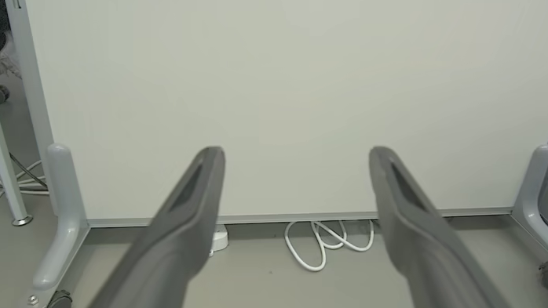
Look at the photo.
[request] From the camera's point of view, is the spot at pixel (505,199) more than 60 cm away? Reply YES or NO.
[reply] YES
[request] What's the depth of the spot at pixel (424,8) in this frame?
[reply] 60.6 cm
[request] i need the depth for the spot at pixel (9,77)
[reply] 152.8 cm
